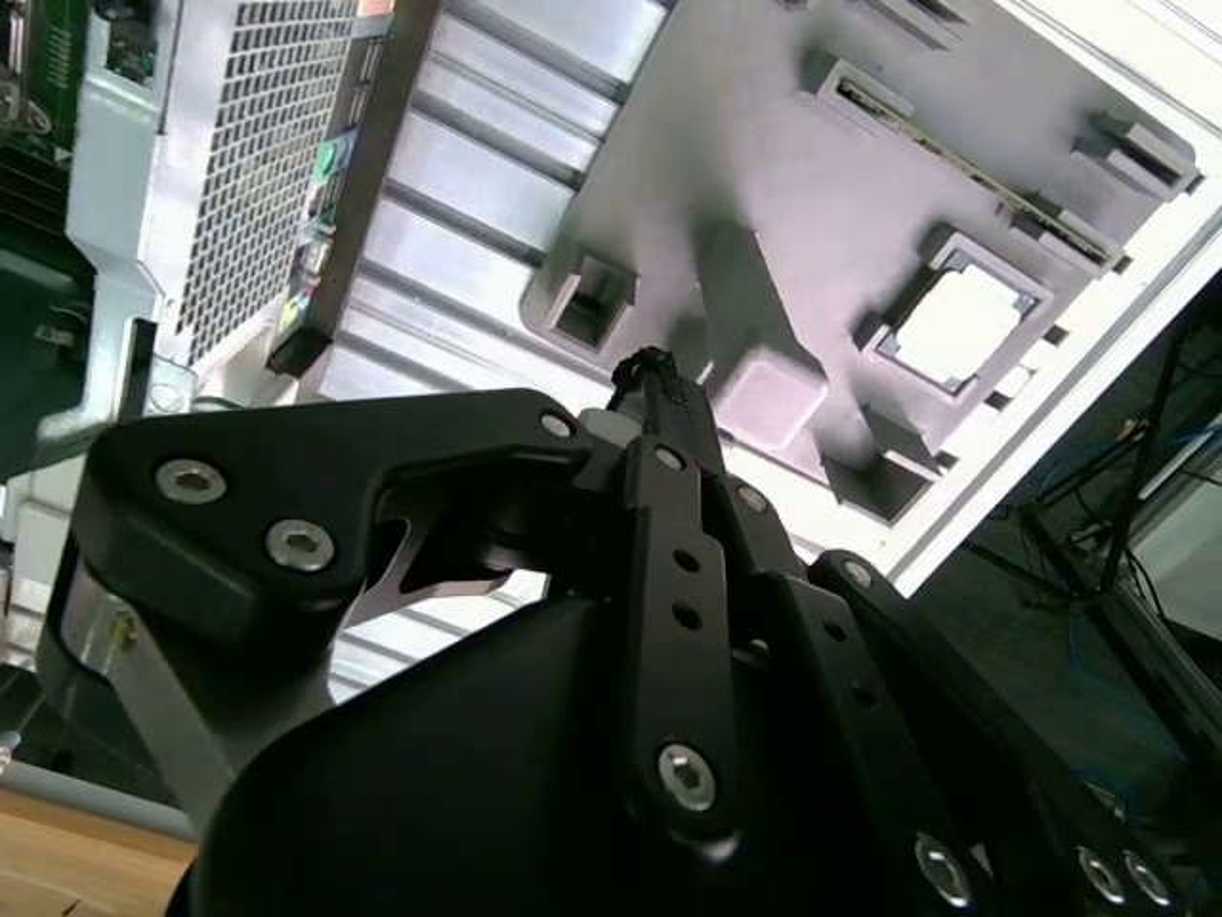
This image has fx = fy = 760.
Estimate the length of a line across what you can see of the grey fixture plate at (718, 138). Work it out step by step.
Real span ≈ 21.6 cm
Opposite edges: (631, 98), (1054, 320)
Apparent span = √((1054 - 631)² + (320 - 98)²) = 478 px
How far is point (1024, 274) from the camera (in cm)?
32.5
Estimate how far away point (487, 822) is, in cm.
6.1
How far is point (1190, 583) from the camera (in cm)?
131.2
